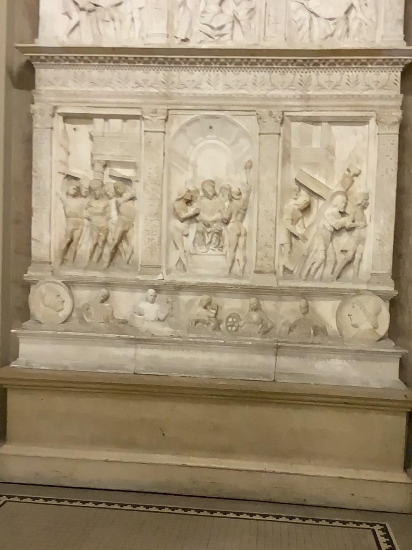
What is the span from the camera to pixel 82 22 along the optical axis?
13.8ft

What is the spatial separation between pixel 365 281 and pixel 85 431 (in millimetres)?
2129

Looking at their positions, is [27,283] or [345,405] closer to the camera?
[345,405]

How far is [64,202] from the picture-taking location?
4.25m

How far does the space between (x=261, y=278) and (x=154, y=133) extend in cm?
121

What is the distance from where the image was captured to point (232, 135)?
414 centimetres

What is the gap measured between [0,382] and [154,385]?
41.8 inches

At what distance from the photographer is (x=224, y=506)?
3.84 m

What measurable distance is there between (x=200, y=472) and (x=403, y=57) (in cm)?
299

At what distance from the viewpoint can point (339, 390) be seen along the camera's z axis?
3.97 meters

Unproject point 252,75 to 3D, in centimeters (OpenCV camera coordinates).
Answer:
(31, -131, 406)

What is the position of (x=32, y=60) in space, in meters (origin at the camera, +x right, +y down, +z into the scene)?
(-1.17, -1.44, 4.22)

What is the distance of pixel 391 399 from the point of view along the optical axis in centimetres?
394

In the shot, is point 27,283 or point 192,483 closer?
point 192,483

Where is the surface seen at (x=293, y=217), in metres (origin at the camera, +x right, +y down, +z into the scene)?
(0.58, -0.38, 4.10)

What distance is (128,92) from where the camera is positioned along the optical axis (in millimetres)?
4162

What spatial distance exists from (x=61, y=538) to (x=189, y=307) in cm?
162

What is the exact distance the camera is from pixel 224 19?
4076mm

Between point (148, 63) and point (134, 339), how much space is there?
1834 mm

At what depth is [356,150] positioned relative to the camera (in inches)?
160
